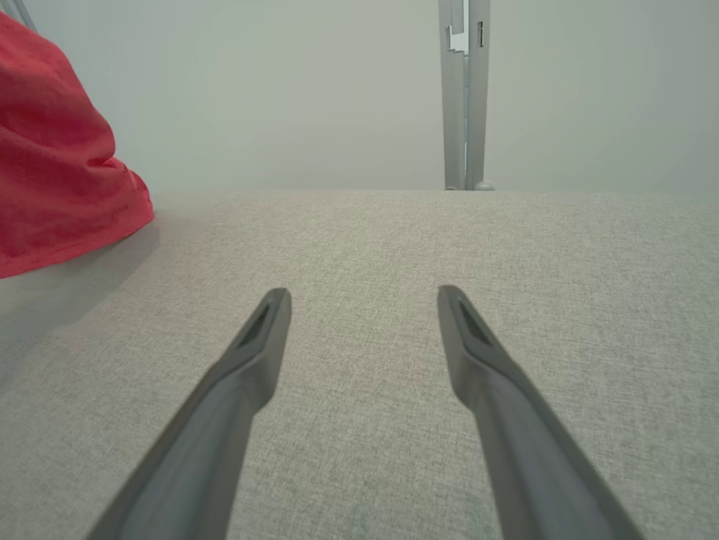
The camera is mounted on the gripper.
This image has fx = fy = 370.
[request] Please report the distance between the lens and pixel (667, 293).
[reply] approximately 0.224 m
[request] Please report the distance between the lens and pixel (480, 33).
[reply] approximately 0.518 m
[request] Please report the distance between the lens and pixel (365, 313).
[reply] approximately 0.247 m
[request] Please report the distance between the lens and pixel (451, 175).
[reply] approximately 0.658 m
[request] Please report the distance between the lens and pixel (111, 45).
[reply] approximately 0.738 m
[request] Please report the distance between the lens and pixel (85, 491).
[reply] approximately 0.179 m
